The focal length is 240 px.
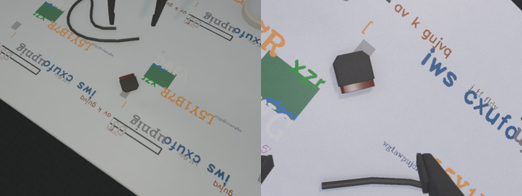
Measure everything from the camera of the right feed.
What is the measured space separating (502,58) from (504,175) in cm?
12.5

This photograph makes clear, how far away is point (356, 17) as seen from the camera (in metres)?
0.231

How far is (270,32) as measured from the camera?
0.214 metres

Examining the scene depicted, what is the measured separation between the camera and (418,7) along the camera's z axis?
24.4cm

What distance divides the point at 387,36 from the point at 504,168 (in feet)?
0.608

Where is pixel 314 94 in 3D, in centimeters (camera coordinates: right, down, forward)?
(-7.0, -0.4, 22.2)

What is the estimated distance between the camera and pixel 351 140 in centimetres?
22.9

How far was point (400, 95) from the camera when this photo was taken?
23.9 cm

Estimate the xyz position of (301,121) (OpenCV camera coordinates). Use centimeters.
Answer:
(-8.2, 2.1, 21.9)

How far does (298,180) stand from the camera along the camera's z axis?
218 millimetres

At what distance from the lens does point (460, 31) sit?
0.254 m

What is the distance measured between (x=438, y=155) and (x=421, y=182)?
158 millimetres

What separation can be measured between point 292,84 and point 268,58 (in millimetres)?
30

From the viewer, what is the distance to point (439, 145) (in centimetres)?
24.8

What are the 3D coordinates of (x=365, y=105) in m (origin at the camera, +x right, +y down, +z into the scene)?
(-0.025, 0.007, 0.232)

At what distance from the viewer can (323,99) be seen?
0.732ft
